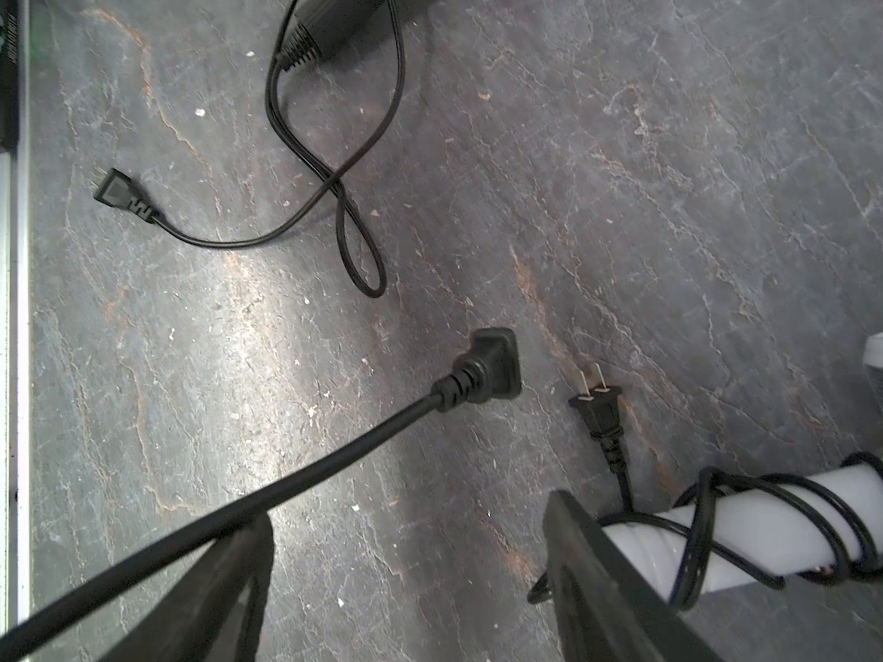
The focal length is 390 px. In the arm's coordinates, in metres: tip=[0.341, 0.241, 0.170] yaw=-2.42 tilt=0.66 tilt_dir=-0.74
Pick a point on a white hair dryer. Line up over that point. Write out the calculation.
White hair dryer: at (779, 530)
Where the gripper would land: (423, 447)
Offset right in the picture ≈ 0.166 m
Offset up in the picture ≈ -0.026 m
Picture right, in the arm's axes = (cos(yaw), sin(yaw)) = (cos(-2.42), sin(-2.42)) = (-0.751, -0.661)
Picture up, in the arm's axes = (-sin(yaw), cos(yaw)) = (0.661, -0.751)
Move = offset right × picture right + offset up × picture up = 0.166 × (-0.751, -0.661) + (-0.026) × (0.661, -0.751) = (-0.142, -0.090) m
Target = tip + move = (0.341, 0.241) + (-0.142, -0.090) = (0.199, 0.151) m
Length of the move = √((-0.142)² + (-0.090)²) = 0.168 m
Lined up before moving (within 0.02 m)? 0.168 ≥ 0.02, so no
